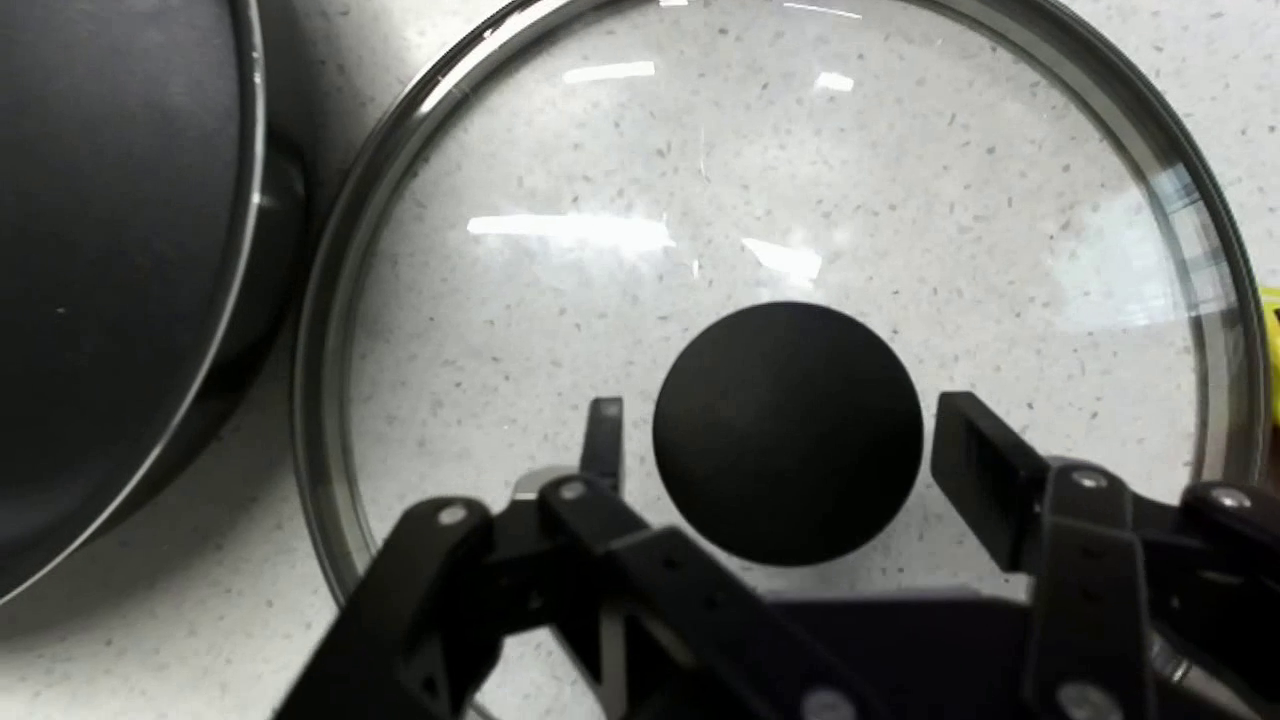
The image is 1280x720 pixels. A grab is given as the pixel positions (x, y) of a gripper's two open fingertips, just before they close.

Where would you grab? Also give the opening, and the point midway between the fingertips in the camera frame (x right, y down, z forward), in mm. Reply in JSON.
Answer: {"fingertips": [[658, 519], [884, 317]], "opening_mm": 77, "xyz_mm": [31, 17, 186]}

